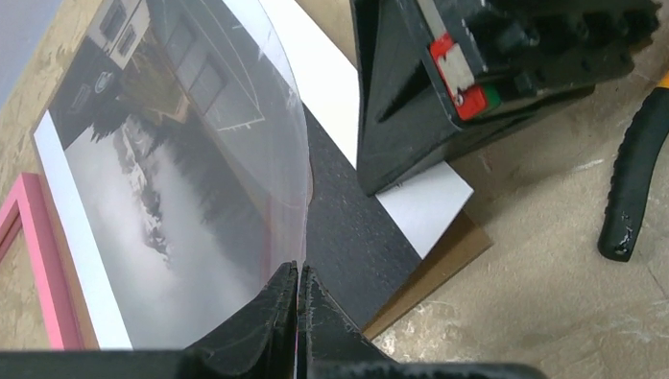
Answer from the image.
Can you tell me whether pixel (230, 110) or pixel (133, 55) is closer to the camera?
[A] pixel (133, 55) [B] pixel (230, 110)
[B] pixel (230, 110)
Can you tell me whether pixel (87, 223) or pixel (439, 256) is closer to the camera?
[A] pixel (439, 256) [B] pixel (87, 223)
[A] pixel (439, 256)
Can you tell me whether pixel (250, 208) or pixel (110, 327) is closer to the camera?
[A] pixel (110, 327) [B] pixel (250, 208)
[B] pixel (250, 208)
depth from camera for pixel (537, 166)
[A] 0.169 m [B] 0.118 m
[A] 0.169 m
